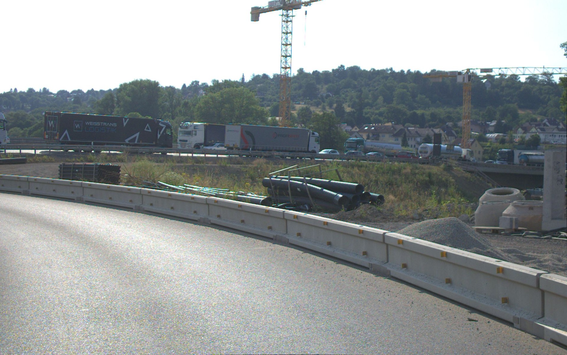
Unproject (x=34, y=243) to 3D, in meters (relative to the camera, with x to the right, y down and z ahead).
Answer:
(-4.09, 1.15, 16.74)

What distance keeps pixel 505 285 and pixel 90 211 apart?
15659mm

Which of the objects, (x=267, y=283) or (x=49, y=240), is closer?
(x=267, y=283)

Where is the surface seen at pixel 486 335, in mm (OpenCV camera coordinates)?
(1727, 1352, 8518)

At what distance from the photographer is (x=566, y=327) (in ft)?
26.4

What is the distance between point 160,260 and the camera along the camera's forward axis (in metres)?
14.2

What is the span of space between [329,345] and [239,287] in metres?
3.51

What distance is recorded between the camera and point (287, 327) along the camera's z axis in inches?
351

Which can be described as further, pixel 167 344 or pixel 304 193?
pixel 304 193

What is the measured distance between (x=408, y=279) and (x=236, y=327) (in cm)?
326

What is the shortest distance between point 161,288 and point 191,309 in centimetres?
156

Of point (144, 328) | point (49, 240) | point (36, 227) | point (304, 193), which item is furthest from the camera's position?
point (304, 193)

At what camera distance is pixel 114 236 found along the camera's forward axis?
58.1ft

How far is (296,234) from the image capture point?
16.1 m

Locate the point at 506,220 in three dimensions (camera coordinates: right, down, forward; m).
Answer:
(5.66, 1.17, 25.48)

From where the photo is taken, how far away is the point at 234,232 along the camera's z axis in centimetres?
1812

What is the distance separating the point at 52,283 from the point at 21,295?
85cm

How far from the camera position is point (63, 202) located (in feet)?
87.4

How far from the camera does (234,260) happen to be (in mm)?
14002

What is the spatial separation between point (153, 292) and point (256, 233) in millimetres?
6549

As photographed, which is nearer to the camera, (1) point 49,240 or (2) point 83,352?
(2) point 83,352

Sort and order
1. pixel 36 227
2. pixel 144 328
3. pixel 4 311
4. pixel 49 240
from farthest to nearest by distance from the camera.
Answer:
pixel 36 227 > pixel 49 240 > pixel 4 311 > pixel 144 328

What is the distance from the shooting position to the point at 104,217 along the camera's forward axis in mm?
21707
